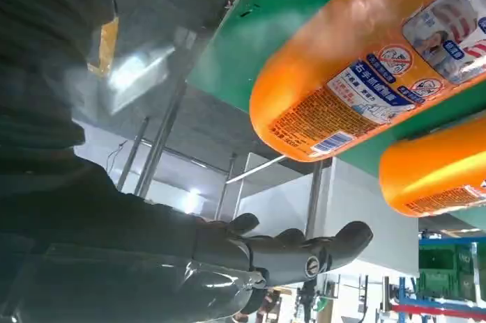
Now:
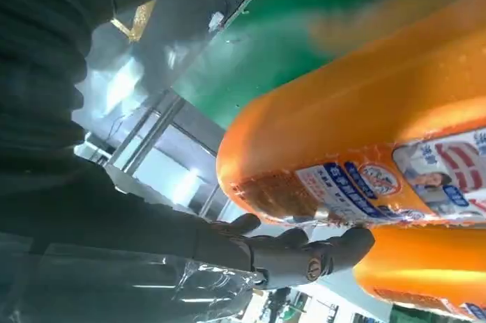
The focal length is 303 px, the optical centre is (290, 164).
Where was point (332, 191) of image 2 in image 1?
[359, 89]
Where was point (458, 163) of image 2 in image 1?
[449, 17]
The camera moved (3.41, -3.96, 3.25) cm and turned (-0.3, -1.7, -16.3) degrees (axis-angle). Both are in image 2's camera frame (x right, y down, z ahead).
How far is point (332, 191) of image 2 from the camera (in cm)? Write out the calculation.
In image 1: (359, 89)
Lens distortion: small
Corrected for the turn = (359, 89) rotated by (0.3, 1.7, 16.3) degrees = (387, 111)
Disparity in y = 111 - 191 = -80 px
Pixels from centre = 111 - 164 = -53 px
Depth = (focal length * move down - pixels from centre * move ahead) / disparity = (303 * (-3.96) - (-53) * 3.25) / (-80) = (-1199.88 - (-172.25)) / (-80) = -1027.63 / (-80) = 12.8 cm
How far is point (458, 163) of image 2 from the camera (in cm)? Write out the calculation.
In image 1: (449, 17)
Lens distortion: small
Corrected for the turn = (449, 17) rotated by (0.3, 1.7, 16.3) degrees = (497, 65)
Disparity in y = 65 - 163 = -98 px
Pixels from centre = 65 - 164 = -99 px
Depth = (focal length * move down - pixels from centre * move ahead) / disparity = (303 * (-3.96) - (-99) * 3.25) / (-98) = (-1199.88 - (-321.75)) / (-98) = -878.13 / (-98) = 9.0 cm
